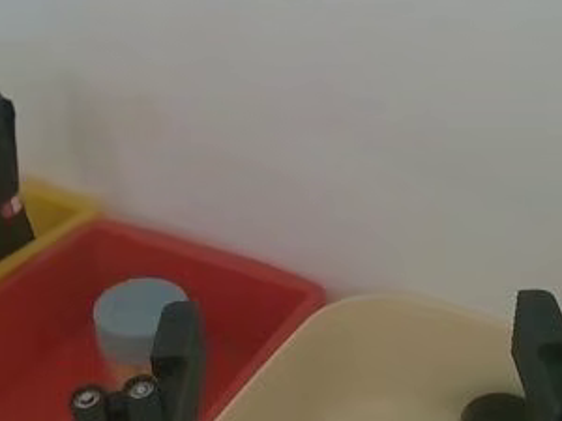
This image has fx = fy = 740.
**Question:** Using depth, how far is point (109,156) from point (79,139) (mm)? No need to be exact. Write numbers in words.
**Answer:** twenty-seven millimetres

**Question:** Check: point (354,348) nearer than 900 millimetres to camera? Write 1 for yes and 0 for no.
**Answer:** 1

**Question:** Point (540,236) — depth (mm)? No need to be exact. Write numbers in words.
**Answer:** three hundred sixty-nine millimetres

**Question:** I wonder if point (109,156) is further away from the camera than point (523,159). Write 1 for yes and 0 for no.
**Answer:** 1

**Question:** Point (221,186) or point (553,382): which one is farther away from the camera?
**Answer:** point (221,186)

